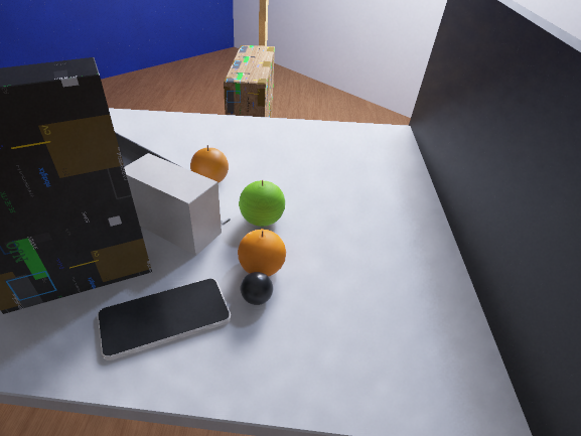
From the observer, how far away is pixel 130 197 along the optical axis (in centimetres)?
42.8

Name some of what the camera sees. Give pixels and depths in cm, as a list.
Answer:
- ball (256,288): 45.9 cm
- phone (161,318): 44.6 cm
- box (175,202): 49.7 cm

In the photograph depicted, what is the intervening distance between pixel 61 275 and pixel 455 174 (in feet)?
1.974

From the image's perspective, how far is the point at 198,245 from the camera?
1.773ft

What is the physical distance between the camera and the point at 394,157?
2.625 ft

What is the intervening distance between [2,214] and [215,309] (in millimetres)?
258

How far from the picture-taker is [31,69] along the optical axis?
34.1 centimetres

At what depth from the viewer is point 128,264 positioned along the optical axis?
484 millimetres

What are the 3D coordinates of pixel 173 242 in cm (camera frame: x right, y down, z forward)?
(-17.9, 3.8, 55.6)

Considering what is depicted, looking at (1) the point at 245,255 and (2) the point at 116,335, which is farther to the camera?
(1) the point at 245,255

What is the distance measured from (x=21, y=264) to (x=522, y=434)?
573 millimetres

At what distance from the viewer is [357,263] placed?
22.02 inches

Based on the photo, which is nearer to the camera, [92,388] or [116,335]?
[92,388]

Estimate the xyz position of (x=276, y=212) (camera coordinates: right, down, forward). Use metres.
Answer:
(-0.023, -0.006, 0.574)

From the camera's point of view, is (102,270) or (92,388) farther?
(102,270)

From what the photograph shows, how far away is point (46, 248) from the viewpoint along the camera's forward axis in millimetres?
414

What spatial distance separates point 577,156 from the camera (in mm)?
385

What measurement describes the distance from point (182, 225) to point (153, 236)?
0.084 metres
